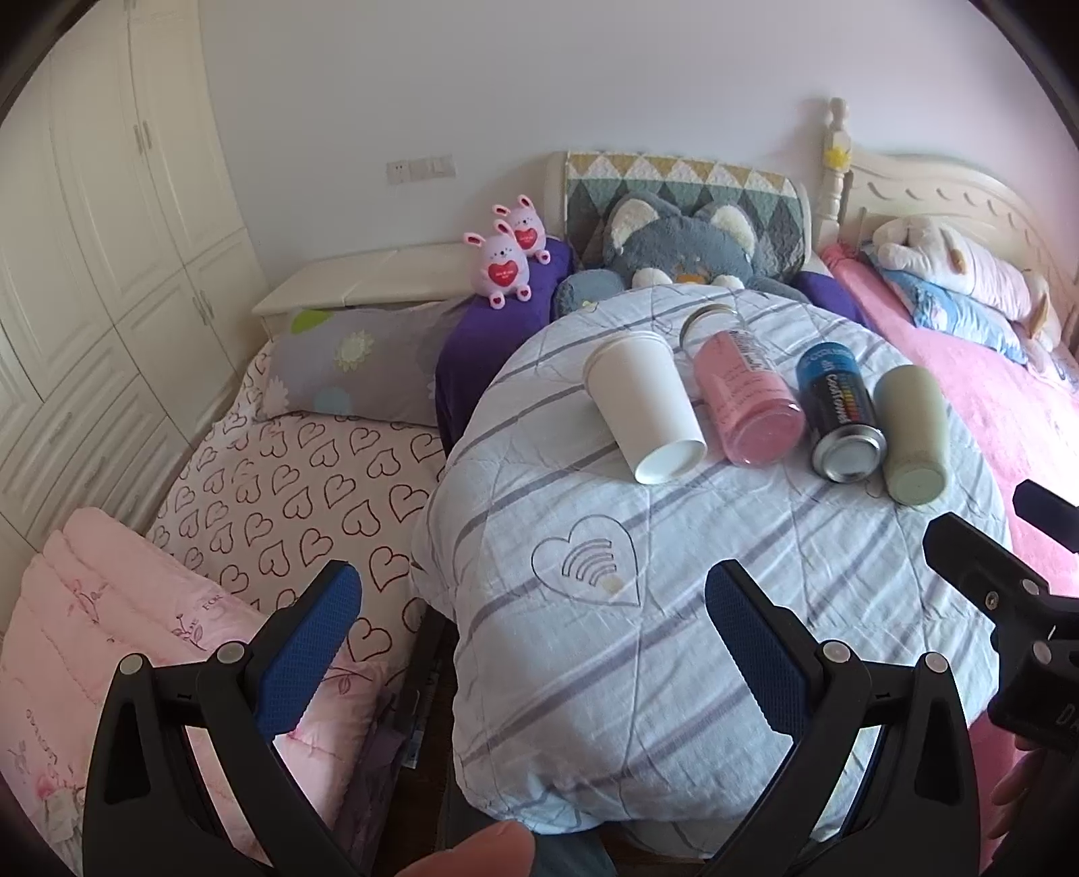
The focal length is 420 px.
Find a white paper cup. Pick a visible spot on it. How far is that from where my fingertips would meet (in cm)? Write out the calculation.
Where the fingertips would meet: at (529, 552), depth ~ 13.1 cm
White paper cup: at (631, 376), depth ~ 27.0 cm
Ahead = object depth - fingertip depth = 27.0 - 13.1 = 13.9 cm
Right of the fingertips ~ 6.8 cm
Down from the fingertips ~ -8.0 cm
Straight-line distance = sqrt(ahead**2 + right**2 + down**2) = sqrt(13.9**2 + 6.8**2 + (-8.0)**2) = 17.4 cm
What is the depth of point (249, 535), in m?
0.785
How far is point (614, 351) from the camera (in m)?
0.280
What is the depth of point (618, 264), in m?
0.910
